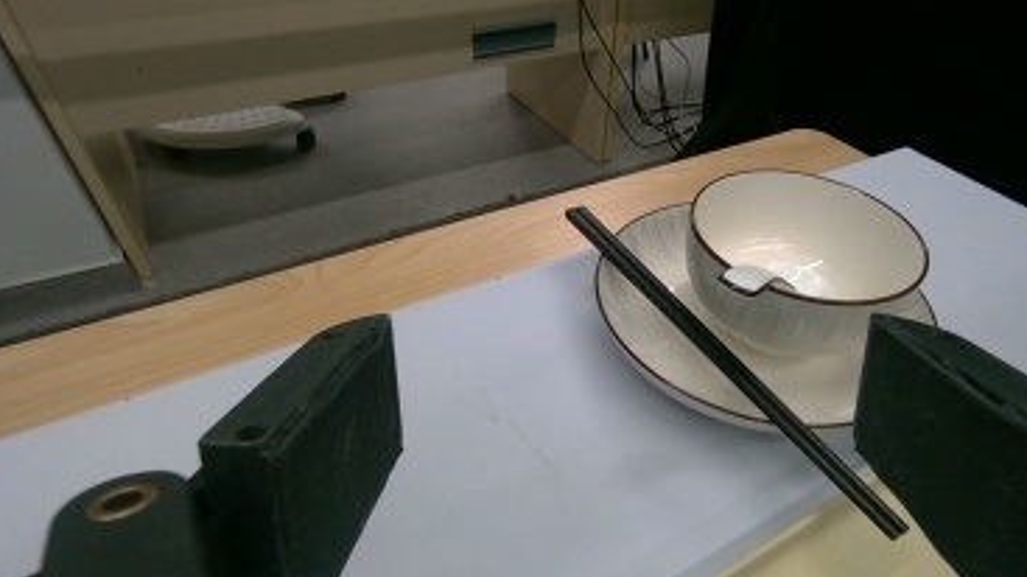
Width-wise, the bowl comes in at eleven centimetres.
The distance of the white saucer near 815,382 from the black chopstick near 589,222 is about fifteen centimetres.
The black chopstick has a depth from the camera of thirty-five centimetres.
